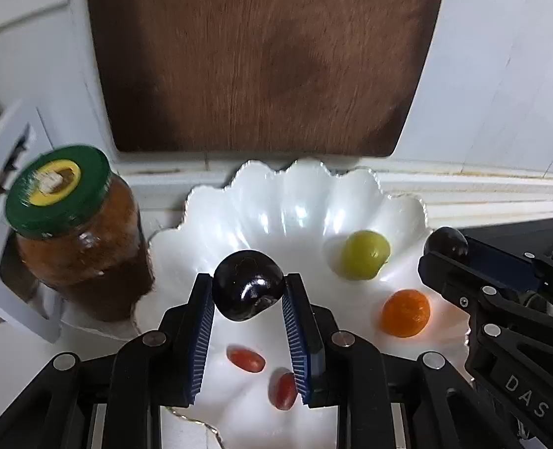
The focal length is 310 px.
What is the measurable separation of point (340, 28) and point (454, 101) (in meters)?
0.178

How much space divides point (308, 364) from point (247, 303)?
0.144ft

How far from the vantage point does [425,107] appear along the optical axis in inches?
11.13

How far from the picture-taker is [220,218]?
281mm

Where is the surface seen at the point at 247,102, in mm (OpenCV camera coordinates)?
(-22, -98, 228)

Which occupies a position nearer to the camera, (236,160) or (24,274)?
(24,274)

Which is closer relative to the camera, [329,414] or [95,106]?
[329,414]

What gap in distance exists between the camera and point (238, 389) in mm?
215

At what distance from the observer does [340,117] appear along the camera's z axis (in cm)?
24.7

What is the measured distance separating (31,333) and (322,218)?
30.4 cm

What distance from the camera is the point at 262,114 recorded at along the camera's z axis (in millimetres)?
239

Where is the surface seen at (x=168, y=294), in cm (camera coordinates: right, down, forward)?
(-8.4, 5.6, 22.4)

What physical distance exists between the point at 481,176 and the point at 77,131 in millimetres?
529

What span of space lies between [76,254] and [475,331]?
21.4 cm

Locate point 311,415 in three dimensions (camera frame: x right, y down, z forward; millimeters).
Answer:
(32, 153, 208)

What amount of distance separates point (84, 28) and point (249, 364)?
309 mm

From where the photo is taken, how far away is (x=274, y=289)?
0.384 feet

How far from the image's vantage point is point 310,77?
0.711 feet

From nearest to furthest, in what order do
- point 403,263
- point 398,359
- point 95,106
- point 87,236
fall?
point 398,359 → point 87,236 → point 95,106 → point 403,263

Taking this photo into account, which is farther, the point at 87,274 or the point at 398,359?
the point at 87,274

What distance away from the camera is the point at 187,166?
12.44 inches

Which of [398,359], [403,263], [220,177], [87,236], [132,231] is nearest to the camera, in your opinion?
[398,359]

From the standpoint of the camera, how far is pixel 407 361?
0.074m
